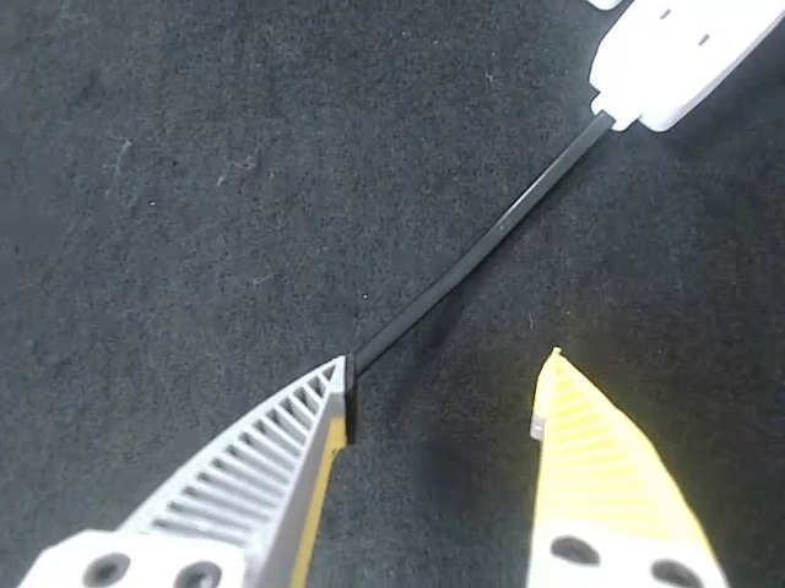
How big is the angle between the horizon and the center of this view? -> 77°
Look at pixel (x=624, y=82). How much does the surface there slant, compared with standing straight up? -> 38°
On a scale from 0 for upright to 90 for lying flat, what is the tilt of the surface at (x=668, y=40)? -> 70°
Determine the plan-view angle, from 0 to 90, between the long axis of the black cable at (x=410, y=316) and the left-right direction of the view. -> 44°
